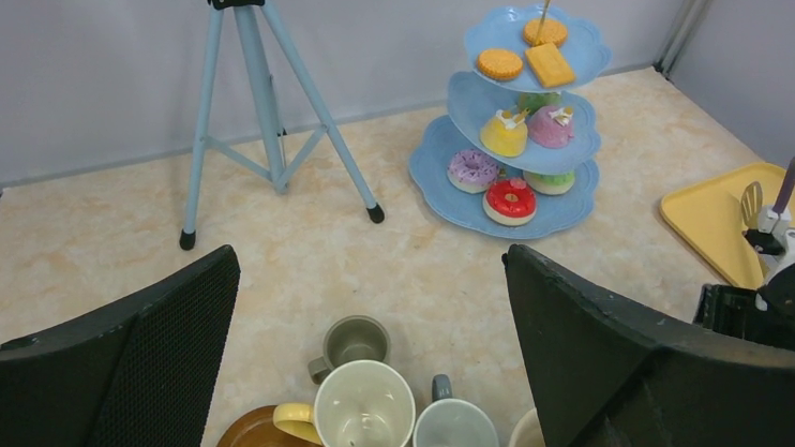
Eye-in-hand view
As the camera sees it, on which side, left or right, is the yellow cake at (505,132) free to be touched without a sideways swipe also catching the yellow mug at (359,416)?
[A] right
[B] left
A

Splitting the photo into two halves along a vertical line through the gripper, is the yellow cake at (505,132) missing from the right or left part?
[A] right
[B] left
B

